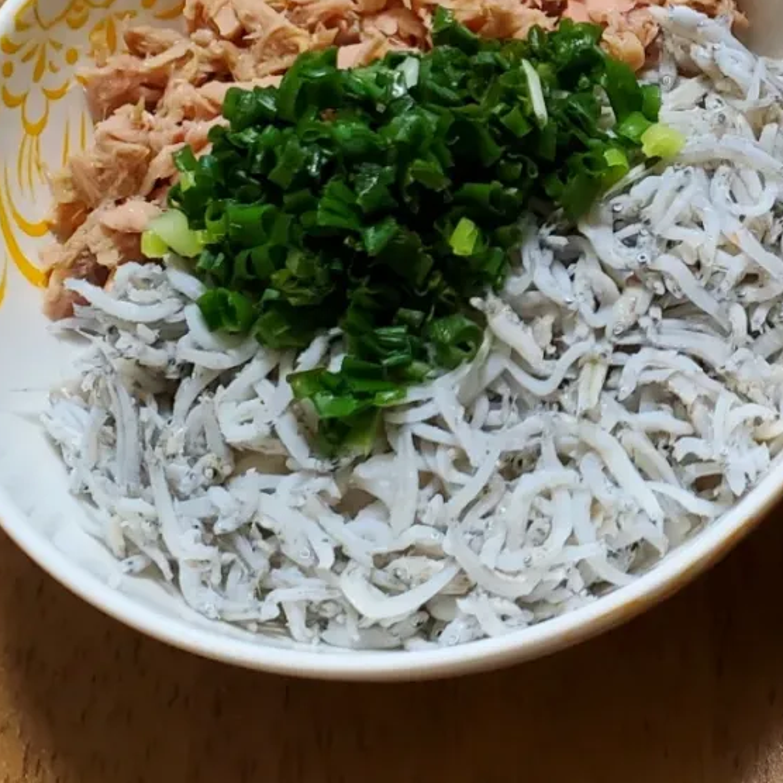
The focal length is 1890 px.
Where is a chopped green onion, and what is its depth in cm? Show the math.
Pixel: (397, 199)
Opposite edges: (203, 309), (630, 68)
Size in pixels = √((630 - 203)² + (309 - 68)²) = 490 px
Real size ≈ 7.6 cm
Depth = focal length × real size / size in pixels = 1890 × 7.6 / 490 = 29.3 cm
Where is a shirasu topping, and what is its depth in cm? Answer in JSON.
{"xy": [507, 431], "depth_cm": 28.9}
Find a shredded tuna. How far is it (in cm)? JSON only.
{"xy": [378, 19], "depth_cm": 31.7}
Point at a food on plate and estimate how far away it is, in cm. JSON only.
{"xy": [445, 271], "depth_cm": 29.1}
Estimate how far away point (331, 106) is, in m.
0.298
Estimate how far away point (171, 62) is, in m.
0.320
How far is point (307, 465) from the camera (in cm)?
28.9
